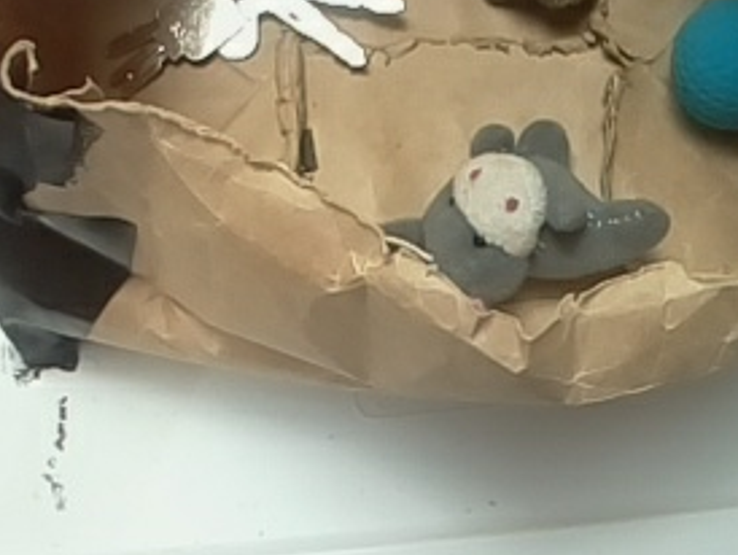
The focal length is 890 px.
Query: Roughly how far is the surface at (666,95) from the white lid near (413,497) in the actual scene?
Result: 156 mm
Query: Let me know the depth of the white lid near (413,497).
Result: 279 mm
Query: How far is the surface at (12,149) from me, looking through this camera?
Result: 171 mm
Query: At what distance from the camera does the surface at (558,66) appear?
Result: 307 mm
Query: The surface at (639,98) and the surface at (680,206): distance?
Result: 39 mm
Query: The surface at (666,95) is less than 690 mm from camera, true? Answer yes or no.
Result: yes
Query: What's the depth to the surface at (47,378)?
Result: 287 mm
